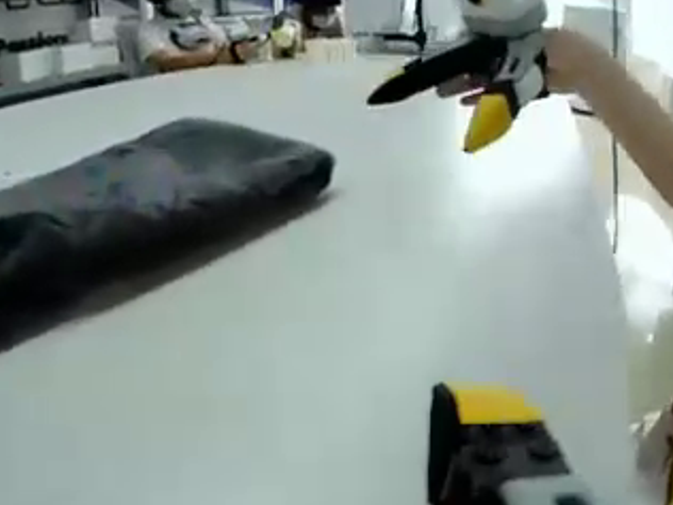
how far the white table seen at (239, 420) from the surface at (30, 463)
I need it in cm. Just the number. 9.0
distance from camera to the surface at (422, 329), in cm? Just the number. 24.6
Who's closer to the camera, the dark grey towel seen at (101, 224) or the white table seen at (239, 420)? white table
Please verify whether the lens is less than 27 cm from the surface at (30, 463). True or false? true
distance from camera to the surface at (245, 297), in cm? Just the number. 26.4
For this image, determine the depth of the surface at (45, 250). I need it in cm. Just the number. 20.8
